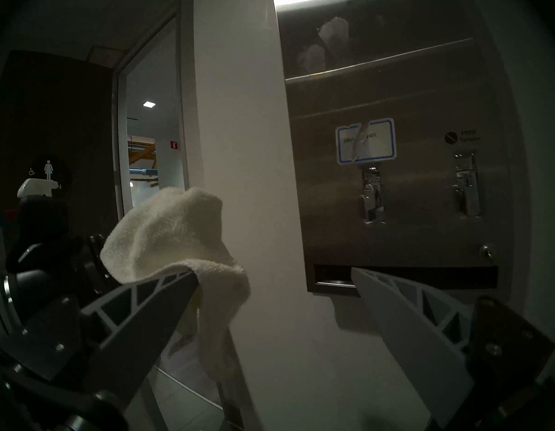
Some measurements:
Depth estimate for the spot at pixel (132,354), please. Answer in centimetres.
Answer:
6.2
which is nearer, the spot at pixel (286,330) or the spot at pixel (395,97)
Answer:
spot at pixel (395,97)
The spot at pixel (93,32) is how far from the camera? Answer in centimetres.
Answer:
107.1
Is the spot at pixel (208,16) located more distant from the camera compared to the spot at pixel (175,141)? Answer yes or no.
Answer:
no
How far from the camera would you say the spot at pixel (165,101) is? Answer in centimetres.
Answer:
273.1
what is distance between the spot at pixel (175,141) and the spot at pixel (208,16)
Answer in centimetres.
Answer:
344.8
